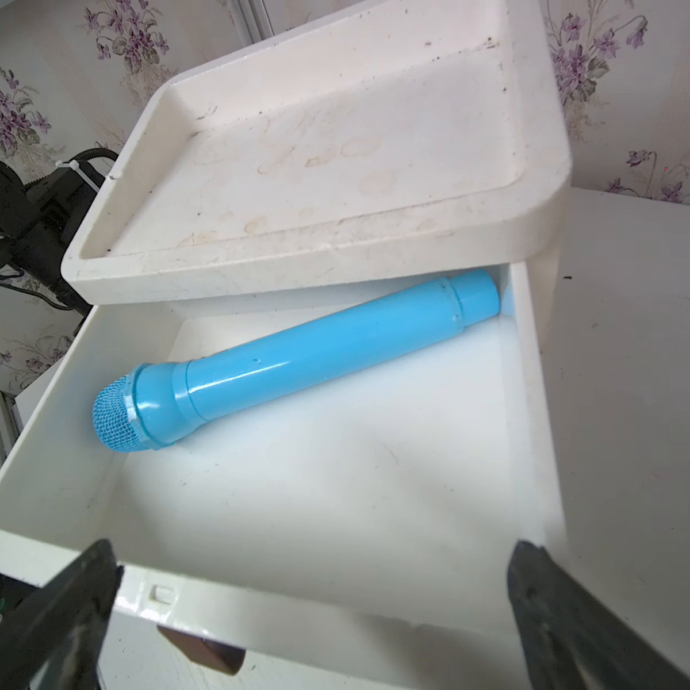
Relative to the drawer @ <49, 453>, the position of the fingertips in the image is lower.
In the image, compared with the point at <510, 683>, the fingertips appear higher.
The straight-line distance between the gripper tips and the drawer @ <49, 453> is 0.18 m.
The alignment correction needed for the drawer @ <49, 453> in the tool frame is 0.14 m left and 0.06 m down.
